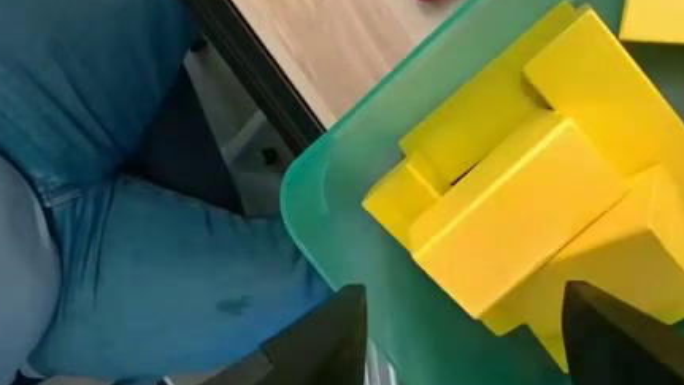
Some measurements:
Q1. How far away from the viewer does the spot at pixel (21, 295) sit? (Unit: cm)
A1. Roughly 67.9 centimeters from the viewpoint.

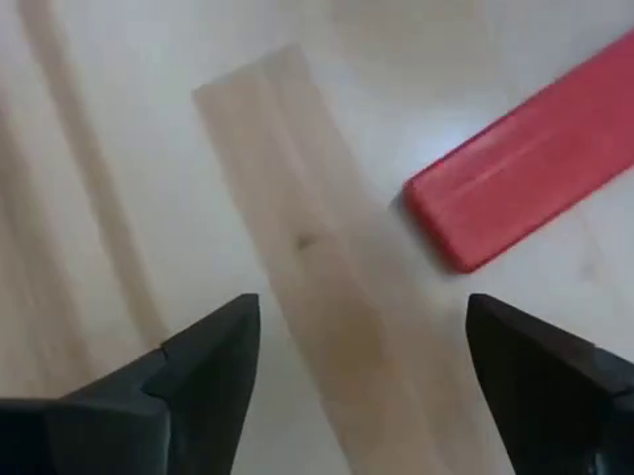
Q2. How far away from the viewer does the spot at pixel (402, 426) sit? (Unit: cm)
A2. Roughly 11.9 centimeters from the viewpoint.

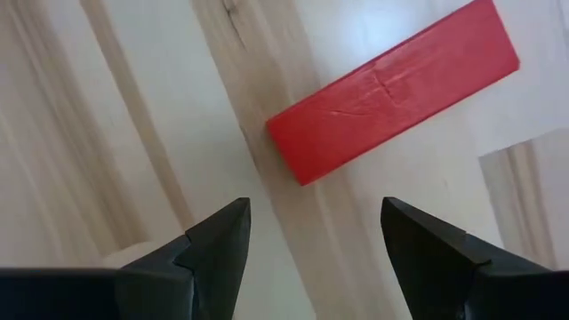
Q3. How far away from the viewer does the spot at pixel (320, 49) sit? (Unit: cm)
A3. Roughly 11.7 centimeters from the viewpoint.

